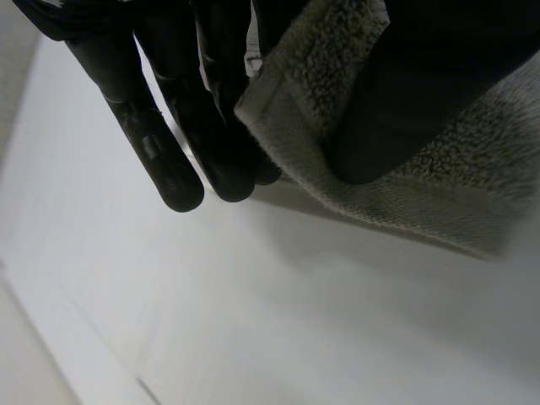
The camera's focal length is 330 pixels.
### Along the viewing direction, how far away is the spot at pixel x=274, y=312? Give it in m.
around 0.203 m

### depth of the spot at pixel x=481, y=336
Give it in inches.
around 5.5 in

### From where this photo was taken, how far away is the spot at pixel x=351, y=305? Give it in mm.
around 174 mm

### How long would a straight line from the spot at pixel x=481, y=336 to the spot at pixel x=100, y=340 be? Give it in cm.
around 31.8 cm

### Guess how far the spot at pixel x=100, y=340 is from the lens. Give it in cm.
around 31.7 cm

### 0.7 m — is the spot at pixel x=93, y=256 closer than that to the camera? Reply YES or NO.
YES

